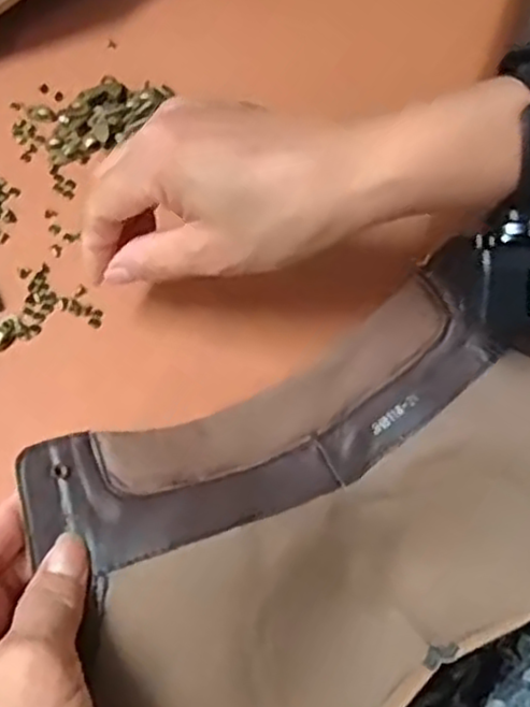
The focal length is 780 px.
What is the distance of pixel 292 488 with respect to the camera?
31.0 cm

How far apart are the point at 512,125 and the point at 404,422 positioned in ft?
0.414

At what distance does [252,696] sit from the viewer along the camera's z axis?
0.886ft

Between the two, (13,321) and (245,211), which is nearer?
(245,211)

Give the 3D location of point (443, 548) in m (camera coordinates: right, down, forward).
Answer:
(0.072, 0.079, 0.322)

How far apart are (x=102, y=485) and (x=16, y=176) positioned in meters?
0.196

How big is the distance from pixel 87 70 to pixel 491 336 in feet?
0.882

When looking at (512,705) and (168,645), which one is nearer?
(168,645)

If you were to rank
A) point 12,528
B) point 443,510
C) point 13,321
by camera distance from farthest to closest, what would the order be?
point 13,321 > point 443,510 > point 12,528

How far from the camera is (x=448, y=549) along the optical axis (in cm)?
32.2

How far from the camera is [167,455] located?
300 mm

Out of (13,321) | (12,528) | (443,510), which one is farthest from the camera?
(13,321)

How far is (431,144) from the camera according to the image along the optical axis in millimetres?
267

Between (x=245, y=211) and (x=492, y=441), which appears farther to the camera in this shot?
(x=492, y=441)

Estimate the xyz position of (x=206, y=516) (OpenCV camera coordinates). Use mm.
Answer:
(-22, 60, 293)

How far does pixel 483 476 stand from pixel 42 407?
0.626ft

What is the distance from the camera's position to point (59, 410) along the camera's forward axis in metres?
0.342

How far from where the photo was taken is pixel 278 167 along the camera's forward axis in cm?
27.1

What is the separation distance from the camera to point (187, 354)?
1.146 feet

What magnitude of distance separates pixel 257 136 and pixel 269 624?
0.174m

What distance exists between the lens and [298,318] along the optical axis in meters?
0.350

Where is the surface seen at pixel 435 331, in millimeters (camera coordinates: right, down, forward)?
(74, -10, 344)

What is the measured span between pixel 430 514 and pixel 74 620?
0.494ft
